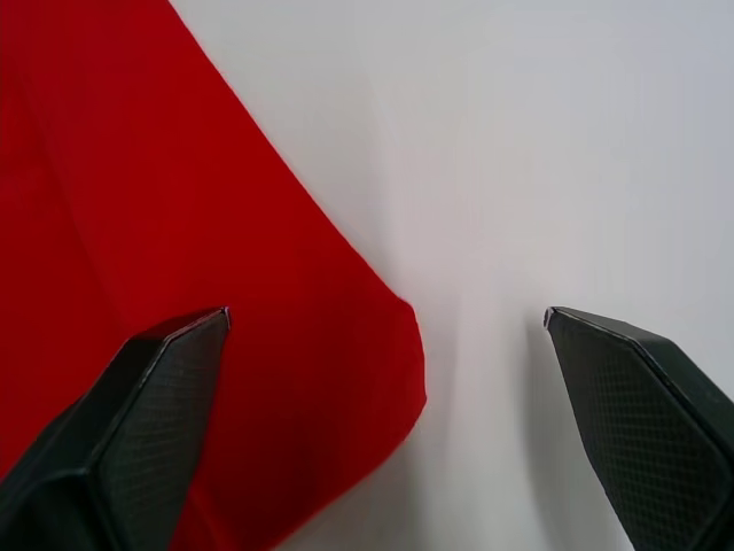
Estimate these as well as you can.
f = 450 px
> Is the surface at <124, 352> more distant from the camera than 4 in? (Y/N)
N
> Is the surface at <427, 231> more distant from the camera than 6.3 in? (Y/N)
N
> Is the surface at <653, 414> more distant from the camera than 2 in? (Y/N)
Y
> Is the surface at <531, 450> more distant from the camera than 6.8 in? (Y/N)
N
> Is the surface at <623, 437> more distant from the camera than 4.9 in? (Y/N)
N
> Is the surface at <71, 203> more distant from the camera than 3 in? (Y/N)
Y
